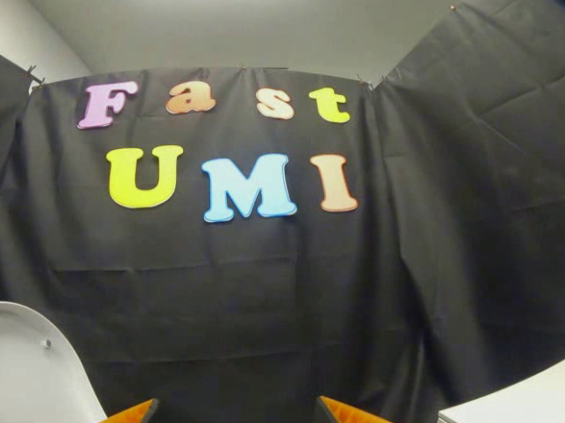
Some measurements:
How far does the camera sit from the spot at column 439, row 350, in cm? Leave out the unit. 83.6
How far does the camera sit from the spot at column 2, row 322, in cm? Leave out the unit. 32.1
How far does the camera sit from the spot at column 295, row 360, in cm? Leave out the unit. 110.5
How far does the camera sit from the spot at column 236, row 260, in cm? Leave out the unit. 120.6
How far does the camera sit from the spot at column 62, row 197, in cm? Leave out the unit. 109.8
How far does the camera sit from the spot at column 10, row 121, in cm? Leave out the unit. 105.6
